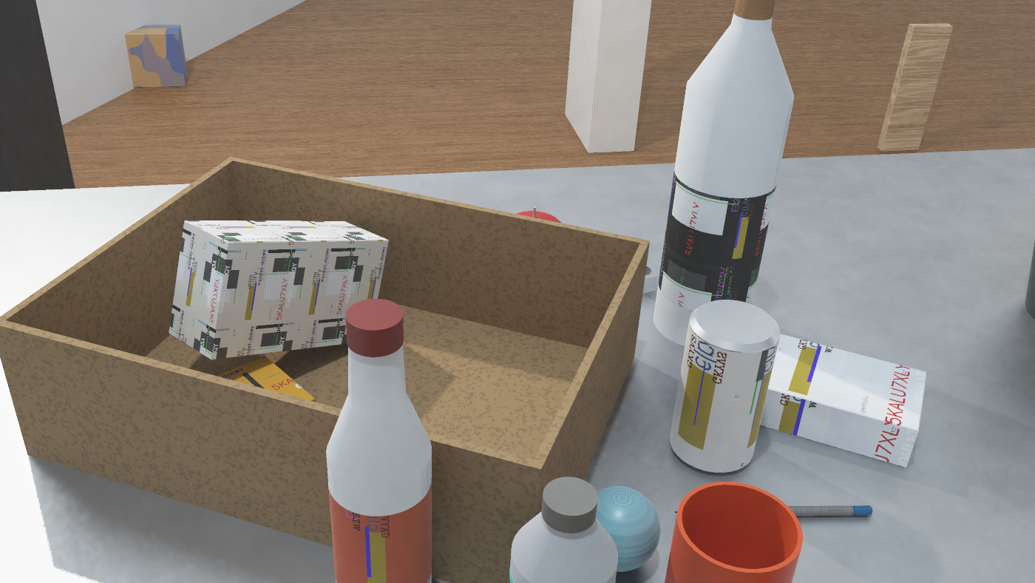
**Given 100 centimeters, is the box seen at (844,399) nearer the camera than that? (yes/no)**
Yes.

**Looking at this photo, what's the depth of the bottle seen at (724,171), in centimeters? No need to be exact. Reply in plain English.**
The depth at the bottle seen at (724,171) is 82 centimeters.

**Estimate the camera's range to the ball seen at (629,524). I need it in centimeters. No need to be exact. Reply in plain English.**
In camera coordinates, the ball seen at (629,524) has a depth of 66 centimeters.

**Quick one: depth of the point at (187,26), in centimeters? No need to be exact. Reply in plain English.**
From where the picture was taken, the point at (187,26) is about 401 centimeters away.

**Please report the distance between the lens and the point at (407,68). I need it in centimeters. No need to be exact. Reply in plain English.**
The distance between the lens and the point at (407,68) is 410 centimeters.

